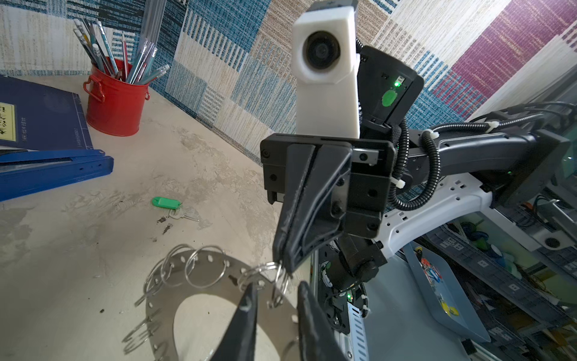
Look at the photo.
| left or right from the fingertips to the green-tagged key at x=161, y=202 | Left. |
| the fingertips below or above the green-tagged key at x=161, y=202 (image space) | Below. |
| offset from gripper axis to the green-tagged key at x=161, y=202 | Left: 20.7cm / down: 12.1cm. |
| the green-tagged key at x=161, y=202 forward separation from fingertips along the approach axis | 25.1cm. |
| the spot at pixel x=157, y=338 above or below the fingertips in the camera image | Below. |
